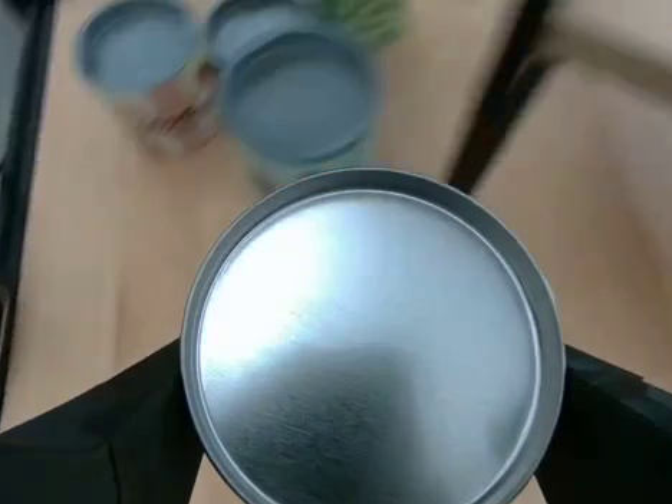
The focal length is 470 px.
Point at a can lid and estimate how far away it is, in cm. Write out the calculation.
Position in the image: (138, 36)
Opposite edges: (78, 47), (197, 47)
Size in pixels = 197 - 78 = 119 px
Physical size: about 6.2 cm
Depth = focal length * physical size / size in pixels = 470 * 6.2 / 119 = 24.5 cm
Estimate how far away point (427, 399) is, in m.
0.083
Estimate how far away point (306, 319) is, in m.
0.088
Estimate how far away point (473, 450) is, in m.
0.081
